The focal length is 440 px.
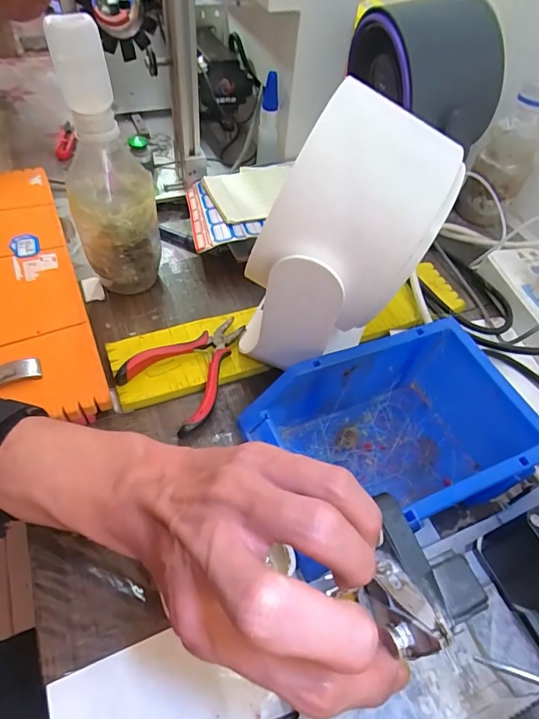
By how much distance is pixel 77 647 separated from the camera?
0.261m

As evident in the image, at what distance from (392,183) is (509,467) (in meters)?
0.189

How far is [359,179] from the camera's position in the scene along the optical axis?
0.256 meters

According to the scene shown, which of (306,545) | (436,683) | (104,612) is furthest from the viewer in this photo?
(104,612)

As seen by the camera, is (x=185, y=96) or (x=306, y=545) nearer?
(x=306, y=545)

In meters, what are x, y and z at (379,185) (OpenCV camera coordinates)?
(0.064, -0.102, 0.257)

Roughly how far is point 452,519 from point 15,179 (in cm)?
59.9

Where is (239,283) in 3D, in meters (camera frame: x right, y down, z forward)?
(-0.033, -0.084, 0.482)

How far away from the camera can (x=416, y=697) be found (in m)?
0.243

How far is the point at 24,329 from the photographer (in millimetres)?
379

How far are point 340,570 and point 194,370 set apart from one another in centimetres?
26.8

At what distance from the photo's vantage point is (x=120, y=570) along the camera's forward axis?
28.5 cm

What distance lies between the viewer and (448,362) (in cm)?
34.7

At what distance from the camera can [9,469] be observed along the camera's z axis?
20.6 centimetres

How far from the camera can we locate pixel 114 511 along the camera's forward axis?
0.666 ft

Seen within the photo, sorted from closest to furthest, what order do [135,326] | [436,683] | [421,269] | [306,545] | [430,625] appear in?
[306,545], [430,625], [436,683], [135,326], [421,269]

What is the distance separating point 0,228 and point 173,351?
25.7 centimetres

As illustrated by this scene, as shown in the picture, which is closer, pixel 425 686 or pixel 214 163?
pixel 425 686

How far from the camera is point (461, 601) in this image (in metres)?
0.180

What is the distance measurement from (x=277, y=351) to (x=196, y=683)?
0.735 feet

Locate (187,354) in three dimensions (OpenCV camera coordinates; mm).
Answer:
(-72, -5, 386)

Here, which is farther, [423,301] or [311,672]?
[423,301]

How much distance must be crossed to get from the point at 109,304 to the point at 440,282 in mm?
351
